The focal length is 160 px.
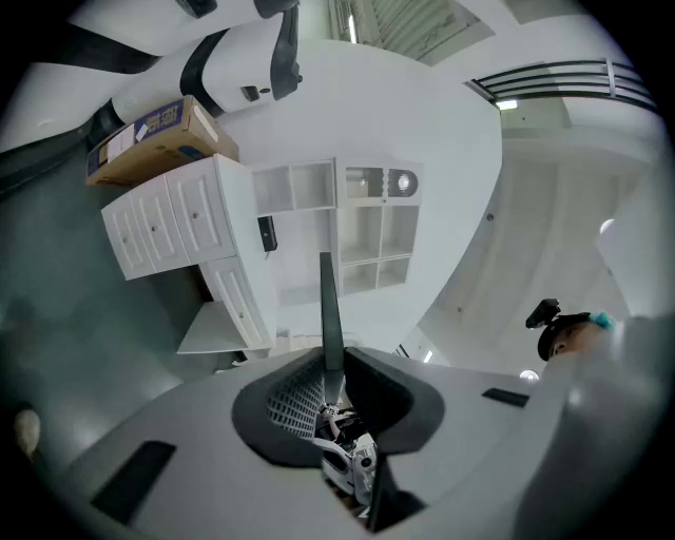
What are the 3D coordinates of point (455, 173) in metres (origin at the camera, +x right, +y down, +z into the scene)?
(1.124, -0.922, 1.170)

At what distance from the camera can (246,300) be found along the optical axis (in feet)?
2.224

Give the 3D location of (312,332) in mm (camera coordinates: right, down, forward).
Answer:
(-266, 692, 1679)

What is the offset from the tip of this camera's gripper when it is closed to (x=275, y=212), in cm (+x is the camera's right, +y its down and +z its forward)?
(-36.3, -39.0, 75.3)

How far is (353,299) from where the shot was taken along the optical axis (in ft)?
5.025

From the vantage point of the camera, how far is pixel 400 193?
980mm

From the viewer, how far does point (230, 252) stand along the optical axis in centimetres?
57.3

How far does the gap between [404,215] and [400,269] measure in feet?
1.537

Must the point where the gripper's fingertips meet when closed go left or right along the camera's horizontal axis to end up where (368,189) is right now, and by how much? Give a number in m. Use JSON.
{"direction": "right", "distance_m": 0.194}

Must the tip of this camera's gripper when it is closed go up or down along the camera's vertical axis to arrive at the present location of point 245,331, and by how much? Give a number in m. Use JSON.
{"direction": "down", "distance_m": 0.276}

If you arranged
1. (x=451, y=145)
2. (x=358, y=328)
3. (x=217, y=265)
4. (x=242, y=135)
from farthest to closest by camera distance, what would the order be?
(x=358, y=328), (x=451, y=145), (x=242, y=135), (x=217, y=265)

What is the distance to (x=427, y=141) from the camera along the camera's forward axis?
1.009 meters

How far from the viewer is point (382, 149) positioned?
1006mm

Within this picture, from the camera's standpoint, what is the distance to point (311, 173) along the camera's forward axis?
3.305 ft

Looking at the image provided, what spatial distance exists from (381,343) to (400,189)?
1886 millimetres

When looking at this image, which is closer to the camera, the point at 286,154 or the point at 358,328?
the point at 286,154

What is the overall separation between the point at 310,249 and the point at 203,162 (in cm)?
92.4

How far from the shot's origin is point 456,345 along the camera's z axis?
3.531m

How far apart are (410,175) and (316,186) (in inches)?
26.00

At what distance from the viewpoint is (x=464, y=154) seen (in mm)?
1097

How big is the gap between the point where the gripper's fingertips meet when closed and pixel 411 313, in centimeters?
208.7

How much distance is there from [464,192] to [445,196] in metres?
0.308

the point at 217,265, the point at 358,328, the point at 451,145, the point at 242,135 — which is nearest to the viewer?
the point at 217,265

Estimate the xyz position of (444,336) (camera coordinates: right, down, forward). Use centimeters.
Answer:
(295.8, 184.0, 370.3)

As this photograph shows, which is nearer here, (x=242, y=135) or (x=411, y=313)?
(x=242, y=135)

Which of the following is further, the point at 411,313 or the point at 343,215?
the point at 411,313

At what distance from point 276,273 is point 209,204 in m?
0.843
